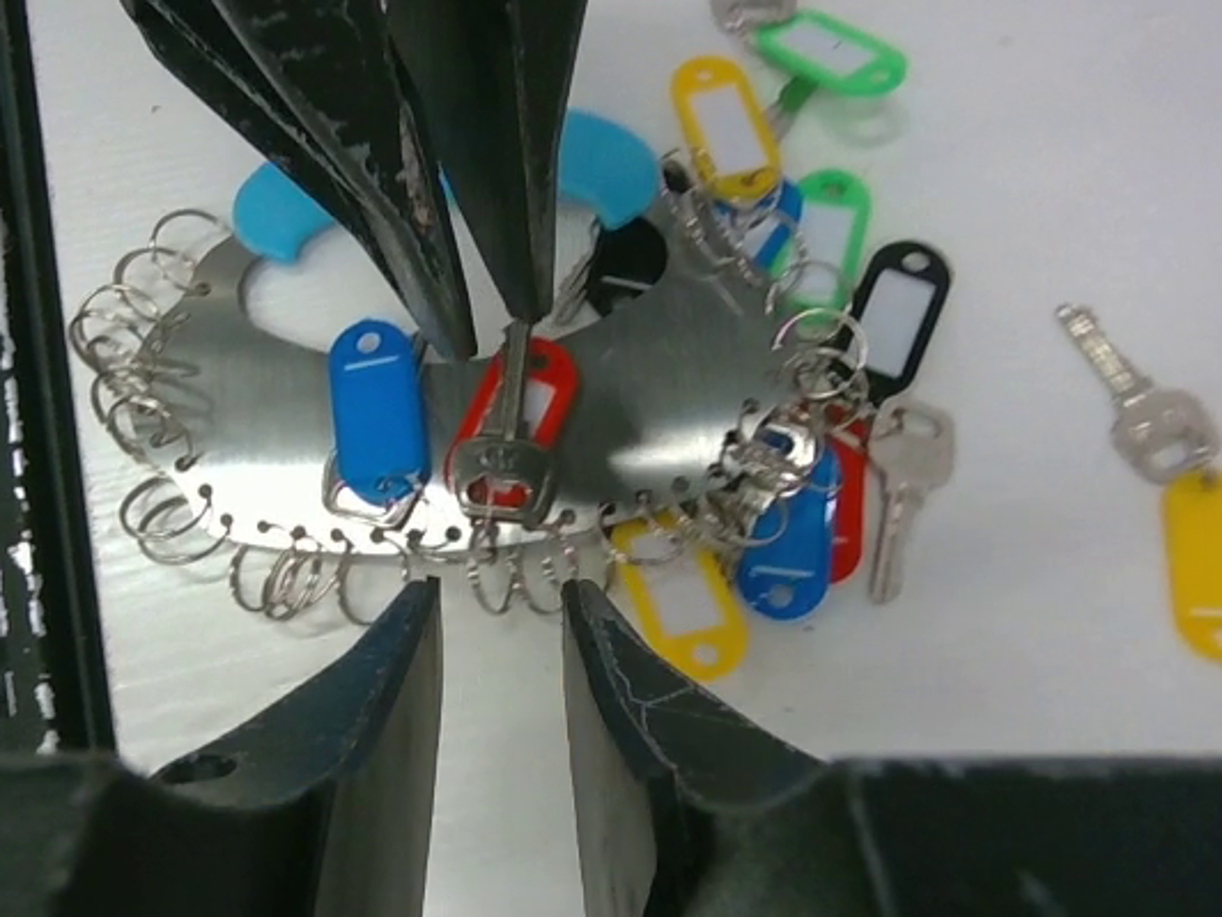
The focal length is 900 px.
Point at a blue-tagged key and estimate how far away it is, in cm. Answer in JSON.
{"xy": [782, 578], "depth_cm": 22.0}
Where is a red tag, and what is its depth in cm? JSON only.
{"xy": [848, 444], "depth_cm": 22.9}
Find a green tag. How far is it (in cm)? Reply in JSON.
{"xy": [853, 65], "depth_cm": 24.8}
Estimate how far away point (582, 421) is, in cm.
22.7
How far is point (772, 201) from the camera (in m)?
0.246
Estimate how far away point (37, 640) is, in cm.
22.0
